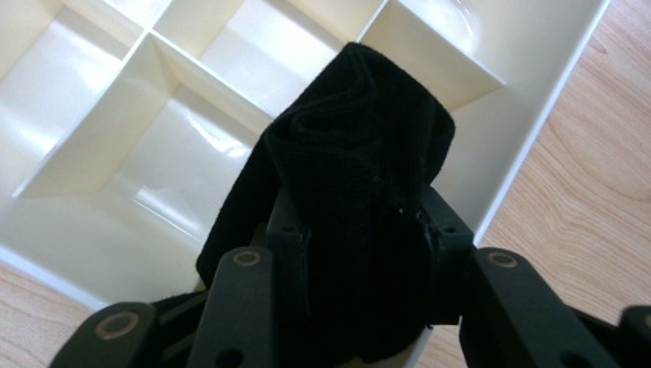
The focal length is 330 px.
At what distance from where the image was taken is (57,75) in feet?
0.464

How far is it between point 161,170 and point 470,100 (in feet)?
0.462

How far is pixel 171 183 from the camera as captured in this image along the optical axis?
0.149 meters

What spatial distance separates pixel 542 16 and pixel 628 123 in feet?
0.393

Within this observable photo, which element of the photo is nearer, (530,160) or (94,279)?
(94,279)

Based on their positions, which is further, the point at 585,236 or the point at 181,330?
the point at 585,236

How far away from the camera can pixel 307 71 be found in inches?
6.41

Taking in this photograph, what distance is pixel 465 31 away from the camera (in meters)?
0.180

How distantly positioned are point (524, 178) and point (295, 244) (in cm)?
16.4

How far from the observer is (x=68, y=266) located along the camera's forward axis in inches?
3.11

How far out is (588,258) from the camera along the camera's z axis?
192 millimetres

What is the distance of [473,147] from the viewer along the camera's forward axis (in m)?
0.125

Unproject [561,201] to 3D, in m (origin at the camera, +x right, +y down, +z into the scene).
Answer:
(0.135, 0.010, 0.190)

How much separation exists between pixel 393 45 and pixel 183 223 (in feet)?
0.398

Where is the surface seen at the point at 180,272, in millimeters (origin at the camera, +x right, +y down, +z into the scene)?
(-65, 40, 149)

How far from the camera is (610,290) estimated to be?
0.635 ft

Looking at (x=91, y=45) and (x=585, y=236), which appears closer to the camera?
(x=91, y=45)

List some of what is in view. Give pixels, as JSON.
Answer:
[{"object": "folded black cloth", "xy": [356, 200]}]
